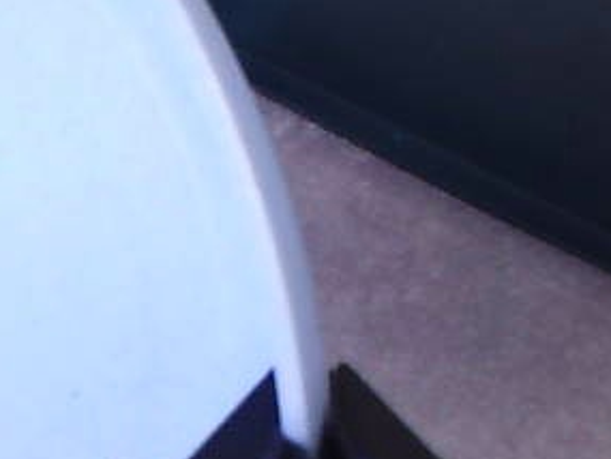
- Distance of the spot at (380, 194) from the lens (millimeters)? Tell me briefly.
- The spot at (380, 194) sits 363 mm from the camera.
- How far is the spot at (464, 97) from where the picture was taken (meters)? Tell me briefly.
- The spot at (464, 97) sits 0.361 m from the camera.
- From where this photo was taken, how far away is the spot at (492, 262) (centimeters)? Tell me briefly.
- Along the camera's viewing axis, the spot at (492, 262) is 34.9 cm out.
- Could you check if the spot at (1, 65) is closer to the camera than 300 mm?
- yes
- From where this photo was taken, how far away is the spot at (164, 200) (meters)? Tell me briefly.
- The spot at (164, 200) appears at a camera distance of 0.139 m.
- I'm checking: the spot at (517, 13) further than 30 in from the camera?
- no
